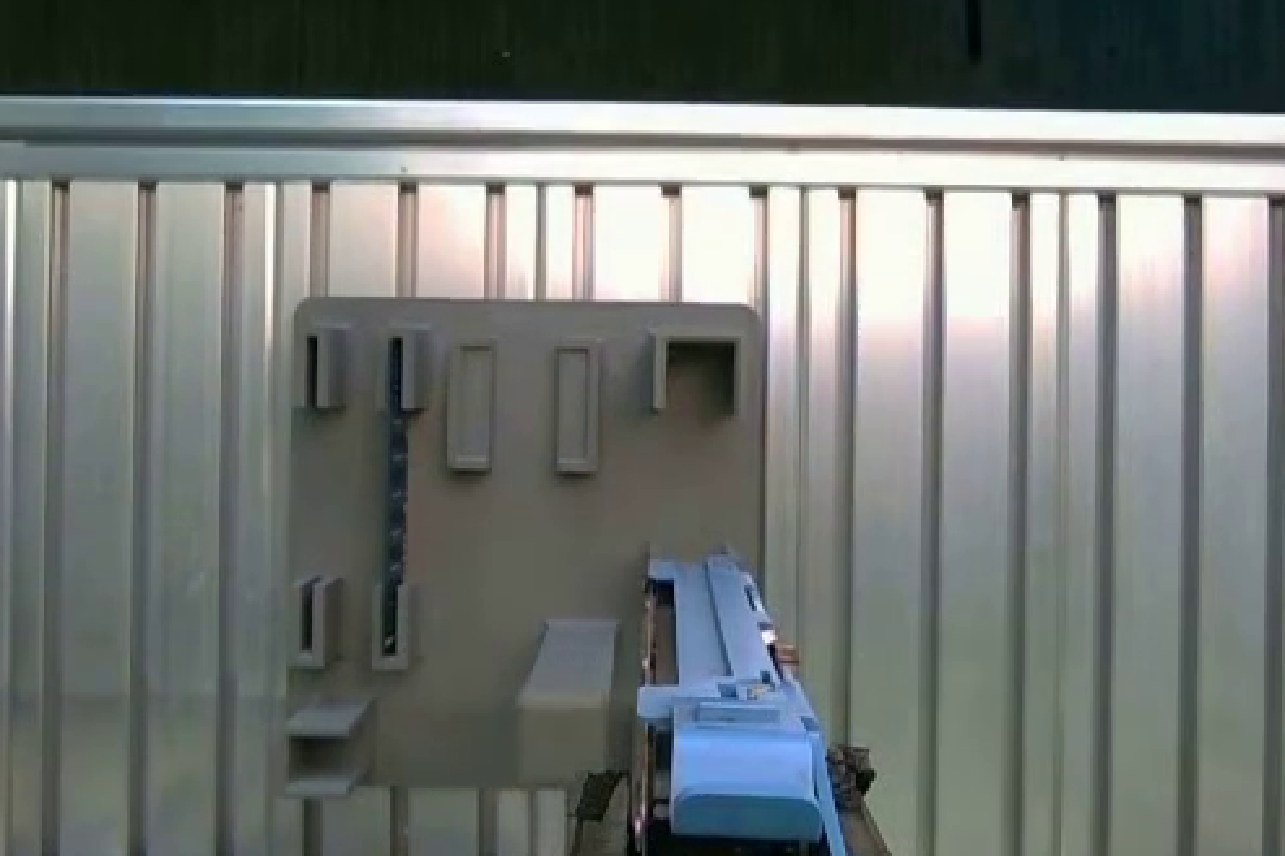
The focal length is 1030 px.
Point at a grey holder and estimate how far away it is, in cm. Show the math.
Pixel: (492, 454)
Opposite edges: (289, 546), (757, 553)
Apparent span = √((757 − 289)² + (553 − 546)²) = 468 px
Physical span ≈ 20.7 cm
Distance = focal length × physical span / apparent span = 1030 × 20.7 / 468 = 45.6 cm
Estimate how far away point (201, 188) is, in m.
0.46
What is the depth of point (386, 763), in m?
0.45
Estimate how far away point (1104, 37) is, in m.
1.29
